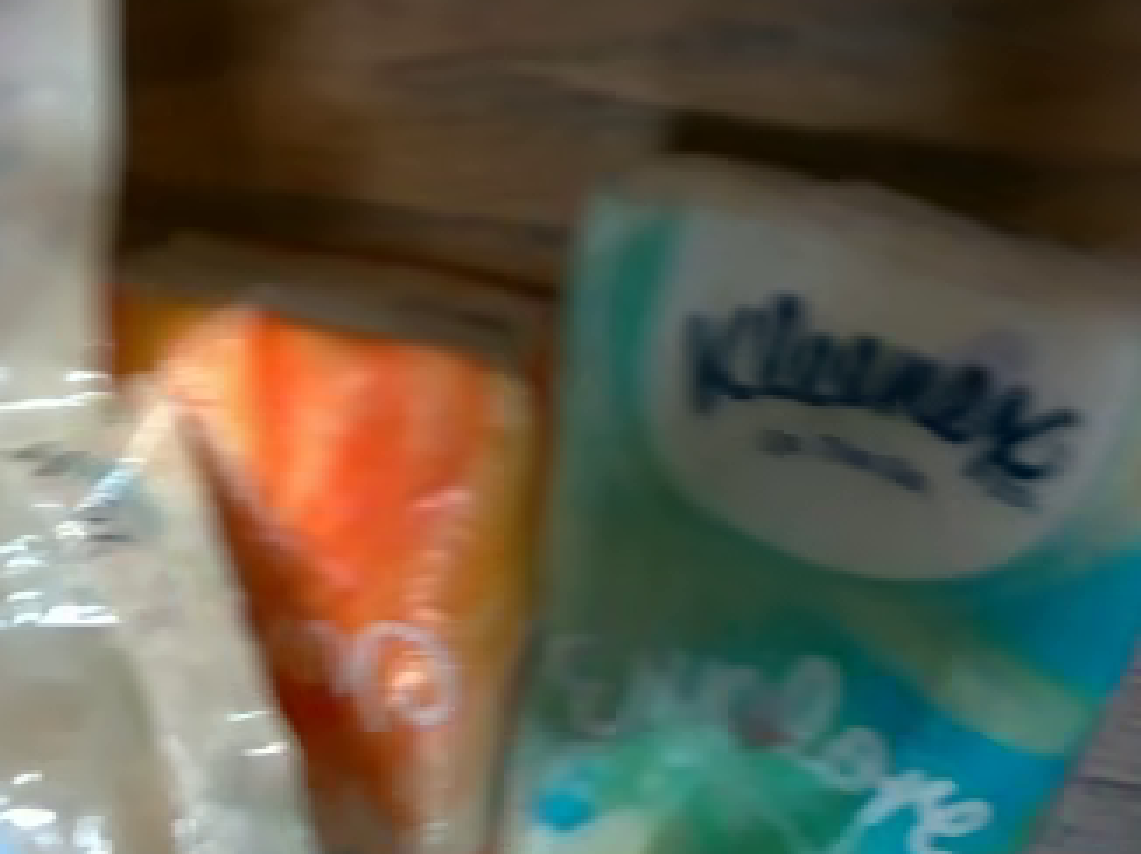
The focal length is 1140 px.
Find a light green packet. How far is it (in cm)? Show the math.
Location: (904, 414)
Endpoints: (558, 467), (1109, 692)
Apparent size = sqrt((1109 - 558)^2 + (692 - 467)^2) = 595 px
Actual size ≈ 4.8 cm
Depth = focal length * actual size / apparent size = 1140 * 4.8 / 595 = 9.2 cm
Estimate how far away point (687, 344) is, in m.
0.090
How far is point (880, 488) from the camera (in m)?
0.087
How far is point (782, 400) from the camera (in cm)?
8.8
